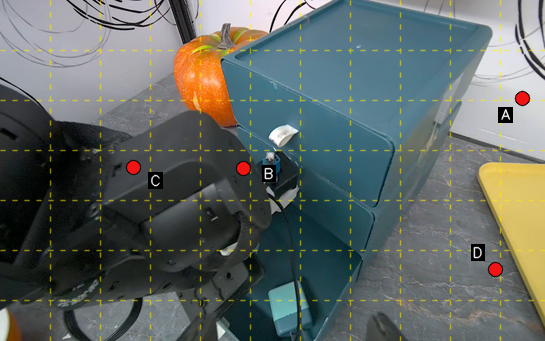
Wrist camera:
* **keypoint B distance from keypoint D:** 36.3 cm.
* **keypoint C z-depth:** 13.2 cm.
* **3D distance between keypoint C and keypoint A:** 57.3 cm.
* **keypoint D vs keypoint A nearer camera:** Keypoint D.
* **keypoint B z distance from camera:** 15.2 cm.
